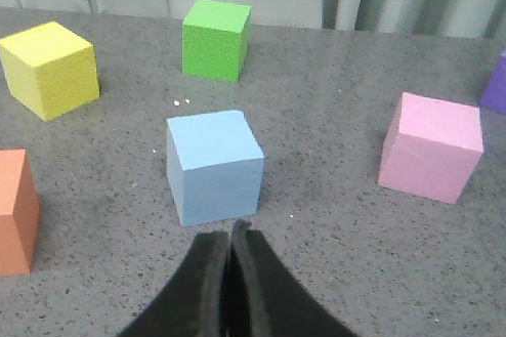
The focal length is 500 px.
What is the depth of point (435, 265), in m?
0.366
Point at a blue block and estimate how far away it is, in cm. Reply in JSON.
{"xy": [214, 156], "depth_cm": 35.1}
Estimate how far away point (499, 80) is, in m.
0.501
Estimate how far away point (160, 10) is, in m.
0.631
